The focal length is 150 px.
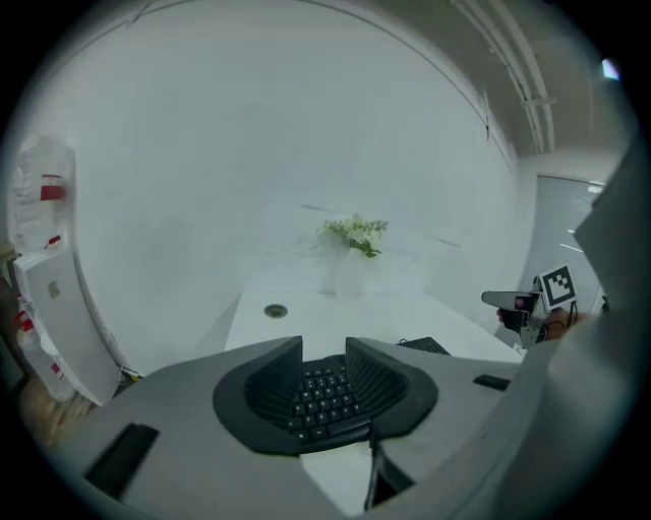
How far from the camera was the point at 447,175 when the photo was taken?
0.618m

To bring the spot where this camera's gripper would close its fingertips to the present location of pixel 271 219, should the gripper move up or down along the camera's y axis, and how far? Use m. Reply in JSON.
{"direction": "up", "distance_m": 0.175}

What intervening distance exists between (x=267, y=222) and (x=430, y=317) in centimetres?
70.8

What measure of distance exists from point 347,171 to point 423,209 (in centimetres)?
41.4

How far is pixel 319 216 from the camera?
494 millimetres

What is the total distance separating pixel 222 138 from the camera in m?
0.328

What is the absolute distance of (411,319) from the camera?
0.508 m

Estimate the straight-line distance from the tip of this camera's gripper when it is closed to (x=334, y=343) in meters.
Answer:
0.285

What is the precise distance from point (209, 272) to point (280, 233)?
0.889 ft

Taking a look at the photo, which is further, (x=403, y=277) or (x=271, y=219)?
(x=403, y=277)

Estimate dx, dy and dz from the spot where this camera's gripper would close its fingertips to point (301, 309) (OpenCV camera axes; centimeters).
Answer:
(-8.5, 10.1, 34.6)

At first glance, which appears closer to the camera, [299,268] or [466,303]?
[299,268]

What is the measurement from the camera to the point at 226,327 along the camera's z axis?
49.5cm

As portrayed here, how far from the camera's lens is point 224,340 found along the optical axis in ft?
1.662

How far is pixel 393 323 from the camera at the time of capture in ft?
1.536

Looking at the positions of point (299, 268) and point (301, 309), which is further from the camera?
point (299, 268)

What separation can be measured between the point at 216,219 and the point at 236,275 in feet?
0.618

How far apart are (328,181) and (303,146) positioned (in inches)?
5.29

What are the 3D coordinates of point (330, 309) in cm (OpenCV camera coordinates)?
(1.1, 16.4, 48.9)

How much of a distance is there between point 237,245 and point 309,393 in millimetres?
432

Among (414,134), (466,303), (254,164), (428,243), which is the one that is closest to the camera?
(254,164)

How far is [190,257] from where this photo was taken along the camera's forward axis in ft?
1.296

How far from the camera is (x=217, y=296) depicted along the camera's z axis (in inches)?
17.92

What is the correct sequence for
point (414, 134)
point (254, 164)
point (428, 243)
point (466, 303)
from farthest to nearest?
point (466, 303) → point (428, 243) → point (414, 134) → point (254, 164)

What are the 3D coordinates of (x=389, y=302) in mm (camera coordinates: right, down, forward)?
(263, 181, 609)

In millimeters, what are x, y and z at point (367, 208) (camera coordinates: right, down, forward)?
(150, -187, 537)

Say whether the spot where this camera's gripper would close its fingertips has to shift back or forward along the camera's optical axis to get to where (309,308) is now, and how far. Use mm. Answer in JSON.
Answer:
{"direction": "forward", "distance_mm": 360}
